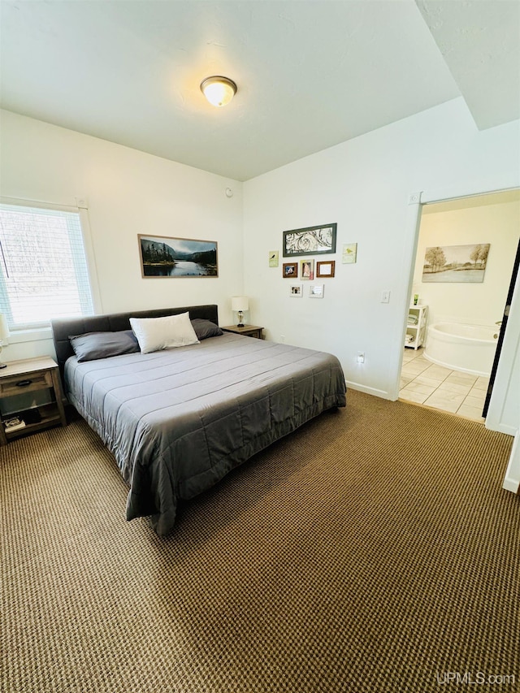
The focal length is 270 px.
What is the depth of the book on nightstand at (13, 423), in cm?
227.1
